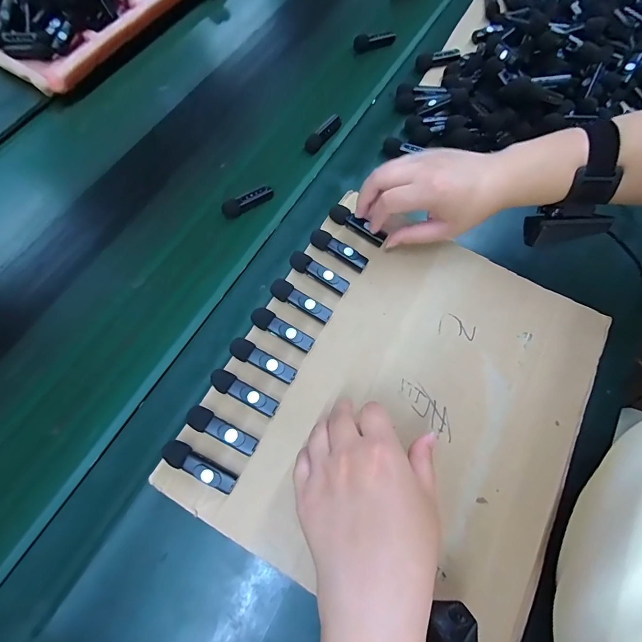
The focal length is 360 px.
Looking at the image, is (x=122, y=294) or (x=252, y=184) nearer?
(x=122, y=294)

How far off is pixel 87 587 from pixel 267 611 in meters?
0.146

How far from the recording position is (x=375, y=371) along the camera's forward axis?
337 millimetres

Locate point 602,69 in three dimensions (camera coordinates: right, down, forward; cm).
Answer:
(35.4, -31.5, 44.7)

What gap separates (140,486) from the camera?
0.329m

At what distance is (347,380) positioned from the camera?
1.094 ft

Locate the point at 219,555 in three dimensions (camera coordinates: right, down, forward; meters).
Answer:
(-0.085, 0.197, 0.302)

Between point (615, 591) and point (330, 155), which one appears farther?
point (330, 155)

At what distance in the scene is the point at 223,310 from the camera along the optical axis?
398mm

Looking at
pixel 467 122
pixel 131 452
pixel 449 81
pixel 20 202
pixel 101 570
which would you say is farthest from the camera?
pixel 20 202

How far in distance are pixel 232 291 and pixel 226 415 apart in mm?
153

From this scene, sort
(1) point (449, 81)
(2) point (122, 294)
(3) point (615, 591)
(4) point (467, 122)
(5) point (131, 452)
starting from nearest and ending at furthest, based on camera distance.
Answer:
(3) point (615, 591)
(5) point (131, 452)
(2) point (122, 294)
(4) point (467, 122)
(1) point (449, 81)

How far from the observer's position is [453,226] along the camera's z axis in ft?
1.084

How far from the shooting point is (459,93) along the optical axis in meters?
0.452

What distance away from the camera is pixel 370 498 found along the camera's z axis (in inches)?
7.99

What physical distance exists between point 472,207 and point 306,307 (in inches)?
6.89

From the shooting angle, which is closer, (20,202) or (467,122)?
(467,122)

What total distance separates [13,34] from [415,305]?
2.196 ft

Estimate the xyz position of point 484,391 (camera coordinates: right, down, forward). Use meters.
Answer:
(0.152, 0.065, 0.332)

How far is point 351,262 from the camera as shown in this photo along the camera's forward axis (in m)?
0.365

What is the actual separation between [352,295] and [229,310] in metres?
0.136

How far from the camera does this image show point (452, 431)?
319 millimetres

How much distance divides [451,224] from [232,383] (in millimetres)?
245
